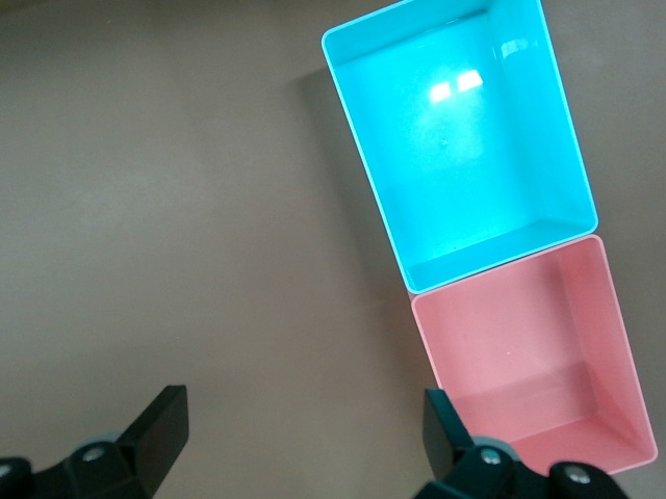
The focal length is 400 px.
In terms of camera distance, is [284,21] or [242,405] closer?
[284,21]

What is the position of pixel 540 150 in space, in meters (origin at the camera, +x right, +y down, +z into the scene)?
(0.273, -0.135, 0.534)

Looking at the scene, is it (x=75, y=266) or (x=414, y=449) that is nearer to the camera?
(x=75, y=266)

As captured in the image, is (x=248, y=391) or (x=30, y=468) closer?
(x=30, y=468)

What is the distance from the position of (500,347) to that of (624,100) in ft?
1.281

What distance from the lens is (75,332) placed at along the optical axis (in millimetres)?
603

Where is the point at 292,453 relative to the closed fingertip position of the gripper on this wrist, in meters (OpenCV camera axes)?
(-0.057, 0.261, 0.469)

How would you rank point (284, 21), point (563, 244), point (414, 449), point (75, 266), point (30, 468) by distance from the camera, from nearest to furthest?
point (30, 468), point (563, 244), point (284, 21), point (75, 266), point (414, 449)

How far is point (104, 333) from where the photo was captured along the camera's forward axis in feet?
1.980

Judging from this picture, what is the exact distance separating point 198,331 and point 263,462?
0.236m

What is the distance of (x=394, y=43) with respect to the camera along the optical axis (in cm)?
54.4

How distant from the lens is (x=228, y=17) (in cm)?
53.8

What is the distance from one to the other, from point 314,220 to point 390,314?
17.8 cm

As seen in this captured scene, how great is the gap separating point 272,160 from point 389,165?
16.6cm

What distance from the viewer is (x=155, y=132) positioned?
56.0 centimetres

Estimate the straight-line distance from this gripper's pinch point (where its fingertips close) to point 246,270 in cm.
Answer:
44.3

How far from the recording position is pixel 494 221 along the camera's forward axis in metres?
0.581

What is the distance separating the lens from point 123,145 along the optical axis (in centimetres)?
56.3

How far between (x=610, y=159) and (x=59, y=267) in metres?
0.810

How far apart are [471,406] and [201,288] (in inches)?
17.78

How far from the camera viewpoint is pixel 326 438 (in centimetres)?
62.9

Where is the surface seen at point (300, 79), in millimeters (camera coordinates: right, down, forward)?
(-49, -235, 549)

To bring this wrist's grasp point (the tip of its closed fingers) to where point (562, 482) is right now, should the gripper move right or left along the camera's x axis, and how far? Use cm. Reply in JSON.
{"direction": "right", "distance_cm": 6.4}

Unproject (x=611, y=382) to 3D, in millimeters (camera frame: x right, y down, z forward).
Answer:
(391, 186, 566)

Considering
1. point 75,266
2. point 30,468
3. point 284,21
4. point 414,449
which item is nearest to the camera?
point 30,468

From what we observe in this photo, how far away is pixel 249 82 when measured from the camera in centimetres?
55.0

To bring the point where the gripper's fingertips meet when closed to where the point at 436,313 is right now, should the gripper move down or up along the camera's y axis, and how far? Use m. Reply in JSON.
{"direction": "down", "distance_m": 0.033}
